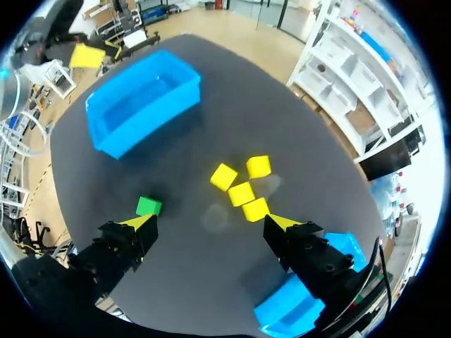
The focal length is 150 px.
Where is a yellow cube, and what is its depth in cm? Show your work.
Pixel: (224, 175)
Edge pixels: (217, 187), (230, 167)
Size in pixels = √((230 - 217)² + (187 - 167)²) = 24 px
Physical size ≈ 3.5 cm
Distance = focal length × physical size / size in pixels = 150 × 3.5 / 24 = 21.9 cm
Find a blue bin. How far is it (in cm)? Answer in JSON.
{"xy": [157, 88], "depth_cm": 31.0}
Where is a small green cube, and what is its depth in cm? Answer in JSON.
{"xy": [148, 205], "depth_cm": 20.6}
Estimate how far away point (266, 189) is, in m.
0.244
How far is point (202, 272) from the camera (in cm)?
20.2
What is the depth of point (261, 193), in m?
0.241
